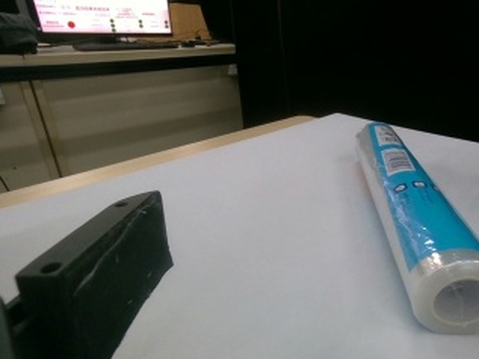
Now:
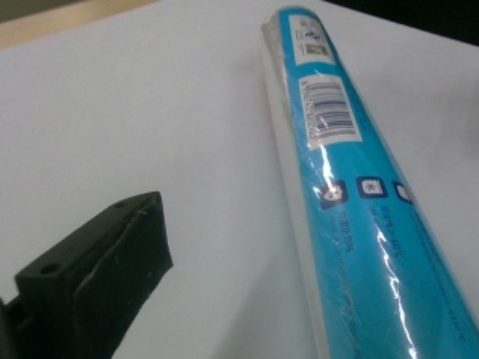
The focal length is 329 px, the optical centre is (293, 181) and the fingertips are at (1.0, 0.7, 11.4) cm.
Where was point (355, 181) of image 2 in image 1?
[411, 182]
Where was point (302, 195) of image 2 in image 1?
[386, 200]
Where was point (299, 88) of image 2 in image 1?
[381, 154]
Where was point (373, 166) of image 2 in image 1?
[421, 178]
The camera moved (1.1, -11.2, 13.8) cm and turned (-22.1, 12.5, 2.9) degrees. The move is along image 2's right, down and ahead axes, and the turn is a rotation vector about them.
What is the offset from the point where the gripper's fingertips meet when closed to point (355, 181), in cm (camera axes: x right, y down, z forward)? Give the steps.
Same point in image 1: (411, 182)
Lens distortion: small
Without the rotation = (411, 182) rotated by (22.1, -12.5, -2.9) degrees = (337, 47)
Parallax in y = 47 − 181 = -134 px
Pixels from centre = 47 − 181 = -134 px
Depth = (focal length × move down − pixels from centre × move ahead) / parallax = (329 × (-11.2) − (-134) × 13.8) / (-134) = (-3684.8 − (-1849.2)) / (-134) = -1835.6 / (-134) = 13.7 cm
Right of the camera = (x − centre x) × depth / focal length = (355 − 293) × 13.7 / 329 = 2.6 cm
Down from the camera = (y − centre y) × depth / focal length = (181 − 181) × 13.7 / 329 = 0.0 cm
From the fingertips = (right, down, depth) − fingertips = (2.6, 0.0, 13.7) − (1.0, 0.7, 11.4) = (1.6, -0.7, 2.3) cm
If I closed now, would that point be between the fingertips? no
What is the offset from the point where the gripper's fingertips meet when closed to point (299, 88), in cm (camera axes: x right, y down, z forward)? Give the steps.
Same point in image 1: (381, 154)
Lens distortion: small
Without the rotation = (381, 154) rotated by (22.1, -12.5, -2.9) degrees = (307, 15)
Parallax in y = 15 − 88 = -73 px
Pixels from centre = 15 − 181 = -166 px
Depth = (focal length × move down − pixels from centre × move ahead) / parallax = (329 × (-11.2) − (-166) × 13.8) / (-73) = (-3684.8 − (-2290.8)) / (-73) = -1394 / (-73) = 19.1 cm
Right of the camera = (x − centre x) × depth / focal length = (299 − 293) × 19.1 / 329 = 0.3 cm
Down from the camera = (y − centre y) × depth / focal length = (88 − 181) × 19.1 / 329 = -5.4 cm
From the fingertips = (right, down, depth) − fingertips = (0.3, -5.4, 19.1) − (1.0, 0.7, 11.4) = (-0.7, -6.1, 7.7) cm
If I closed now, would that point be between the fingertips? no
